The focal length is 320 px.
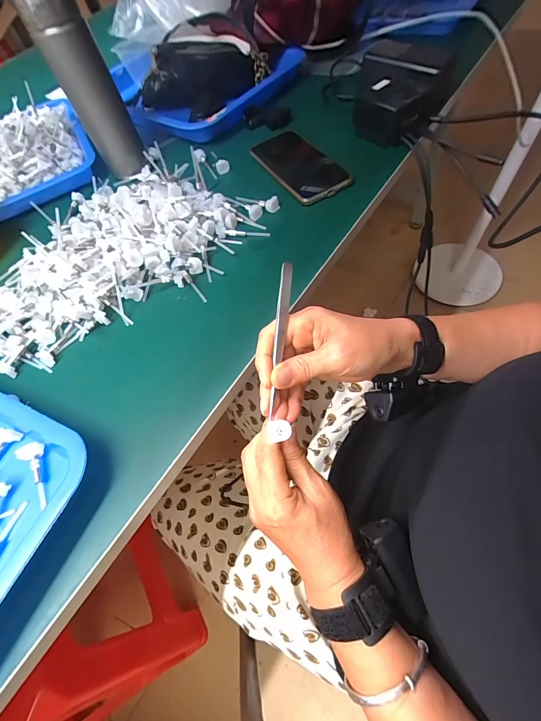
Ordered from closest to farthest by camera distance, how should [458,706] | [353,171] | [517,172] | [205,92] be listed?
[458,706]
[353,171]
[205,92]
[517,172]

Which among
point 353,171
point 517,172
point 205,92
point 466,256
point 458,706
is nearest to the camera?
point 458,706

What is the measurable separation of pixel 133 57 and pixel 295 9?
31.3 cm

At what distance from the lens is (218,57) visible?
0.489m

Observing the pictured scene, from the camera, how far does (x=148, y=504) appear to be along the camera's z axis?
0.265 metres

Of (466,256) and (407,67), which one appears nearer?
(407,67)

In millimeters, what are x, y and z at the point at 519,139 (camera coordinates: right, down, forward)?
(617, -549, 798)

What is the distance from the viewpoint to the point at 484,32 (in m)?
0.533

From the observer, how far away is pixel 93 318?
35.9 centimetres

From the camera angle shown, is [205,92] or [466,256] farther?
[466,256]

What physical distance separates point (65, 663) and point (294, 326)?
630mm

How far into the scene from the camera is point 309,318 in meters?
0.265

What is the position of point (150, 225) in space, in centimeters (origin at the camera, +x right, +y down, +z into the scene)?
(-14.2, -15.9, 38.0)

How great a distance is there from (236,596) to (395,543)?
10.31 inches

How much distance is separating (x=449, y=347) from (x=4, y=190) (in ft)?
2.218

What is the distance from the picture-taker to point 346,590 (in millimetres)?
232

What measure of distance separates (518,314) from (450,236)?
1171 mm

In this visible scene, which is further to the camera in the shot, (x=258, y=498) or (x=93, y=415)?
(x=93, y=415)

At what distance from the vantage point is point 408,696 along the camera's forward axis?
21.1 cm

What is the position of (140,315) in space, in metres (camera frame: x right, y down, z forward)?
(-0.148, -0.052, 0.367)

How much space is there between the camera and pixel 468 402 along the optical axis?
29.4 centimetres

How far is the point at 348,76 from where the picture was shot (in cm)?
50.3

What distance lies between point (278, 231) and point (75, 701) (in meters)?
0.711
